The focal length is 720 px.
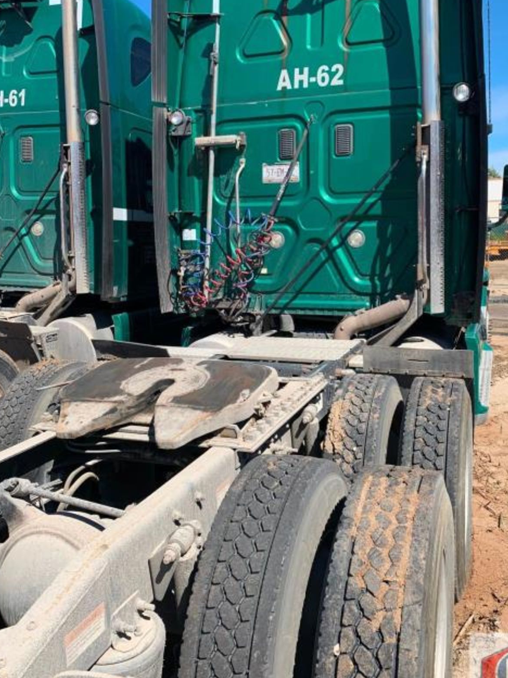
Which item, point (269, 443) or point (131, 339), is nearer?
point (269, 443)

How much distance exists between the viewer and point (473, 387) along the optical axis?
4861mm

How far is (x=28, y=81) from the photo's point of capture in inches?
249

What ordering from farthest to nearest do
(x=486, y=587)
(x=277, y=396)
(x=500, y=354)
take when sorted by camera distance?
(x=500, y=354) → (x=486, y=587) → (x=277, y=396)

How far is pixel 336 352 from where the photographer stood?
4.23 meters

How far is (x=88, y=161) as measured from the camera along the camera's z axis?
238 inches

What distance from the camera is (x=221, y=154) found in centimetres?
546

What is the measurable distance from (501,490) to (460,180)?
7.63 feet

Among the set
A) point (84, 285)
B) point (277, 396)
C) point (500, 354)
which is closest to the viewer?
point (277, 396)

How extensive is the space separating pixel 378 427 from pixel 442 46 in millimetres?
2683

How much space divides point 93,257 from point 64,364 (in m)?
2.33

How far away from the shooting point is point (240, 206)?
5485mm

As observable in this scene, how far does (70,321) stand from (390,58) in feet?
10.6

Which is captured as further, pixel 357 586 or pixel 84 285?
pixel 84 285

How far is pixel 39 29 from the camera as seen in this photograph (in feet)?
20.5

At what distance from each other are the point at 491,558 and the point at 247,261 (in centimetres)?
264

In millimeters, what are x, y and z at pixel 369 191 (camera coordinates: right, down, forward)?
(823, -1045, 5099)

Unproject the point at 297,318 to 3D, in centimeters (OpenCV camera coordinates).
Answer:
(34, -16, 560)

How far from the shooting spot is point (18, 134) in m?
6.44

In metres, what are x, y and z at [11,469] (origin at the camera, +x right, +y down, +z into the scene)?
(-0.92, 0.50, 2.80)

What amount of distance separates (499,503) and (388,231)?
2100 mm

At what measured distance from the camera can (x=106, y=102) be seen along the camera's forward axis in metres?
5.80

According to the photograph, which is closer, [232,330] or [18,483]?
[18,483]
